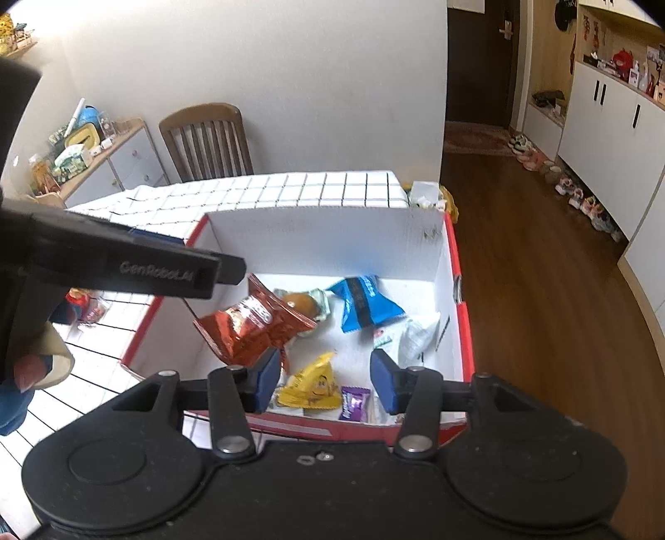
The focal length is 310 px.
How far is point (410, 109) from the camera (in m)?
1.006
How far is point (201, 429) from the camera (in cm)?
27.1
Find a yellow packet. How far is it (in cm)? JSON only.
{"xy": [312, 387], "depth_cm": 25.3}
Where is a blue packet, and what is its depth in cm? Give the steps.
Position in the image: (365, 306)
Opposite edges: (357, 277), (374, 324)
Size in the image = sqrt((374 - 357)^2 + (324 - 277)^2) = 50 px
Physical size ≈ 5.3 cm
Depth = focal length * physical size / size in the image = 310 * 5.3 / 50 = 32.9 cm
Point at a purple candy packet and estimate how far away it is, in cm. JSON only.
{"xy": [354, 398], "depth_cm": 27.3}
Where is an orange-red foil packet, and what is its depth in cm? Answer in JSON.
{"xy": [239, 332], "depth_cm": 25.8}
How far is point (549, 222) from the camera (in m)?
1.453
